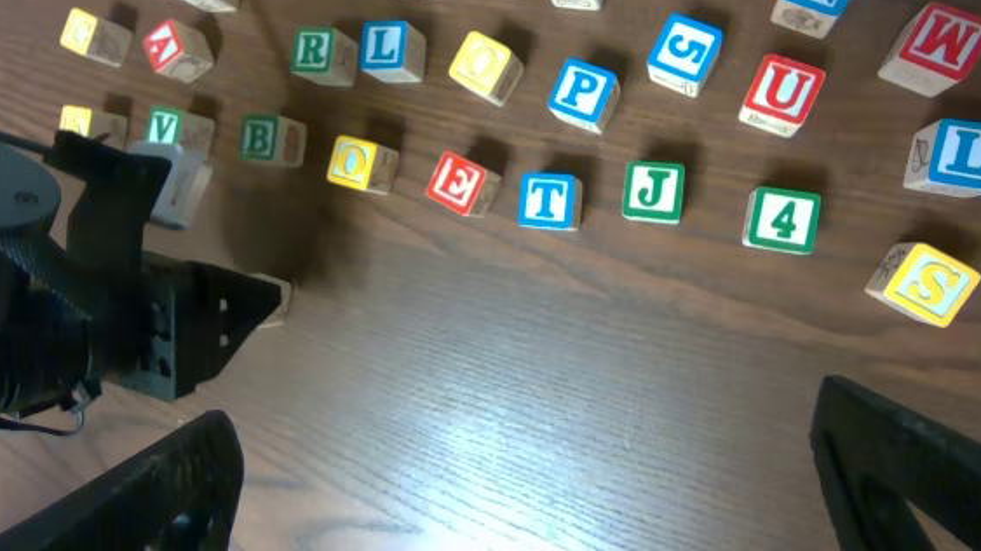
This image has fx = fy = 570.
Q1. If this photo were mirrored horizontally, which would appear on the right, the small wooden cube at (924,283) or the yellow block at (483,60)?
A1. the yellow block

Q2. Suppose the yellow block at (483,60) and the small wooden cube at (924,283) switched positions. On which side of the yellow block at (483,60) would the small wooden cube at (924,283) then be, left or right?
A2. left

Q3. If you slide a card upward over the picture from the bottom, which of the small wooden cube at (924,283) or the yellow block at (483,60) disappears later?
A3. the yellow block

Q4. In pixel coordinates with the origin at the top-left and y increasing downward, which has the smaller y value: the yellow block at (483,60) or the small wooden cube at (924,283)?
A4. the yellow block

